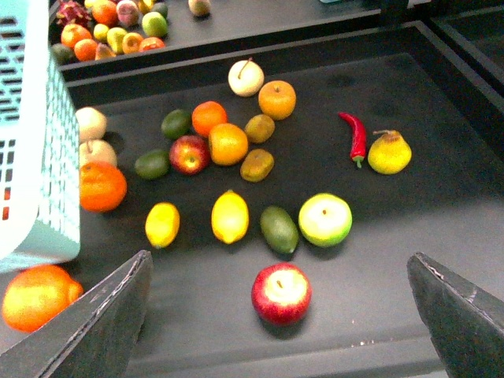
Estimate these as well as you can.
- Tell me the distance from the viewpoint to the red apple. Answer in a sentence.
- The camera's distance to the red apple comes out to 41.6 centimeters.
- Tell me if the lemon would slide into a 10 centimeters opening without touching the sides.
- Yes
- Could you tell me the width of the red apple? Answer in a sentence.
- Side to side, the width of the red apple is about 8.1 centimeters.
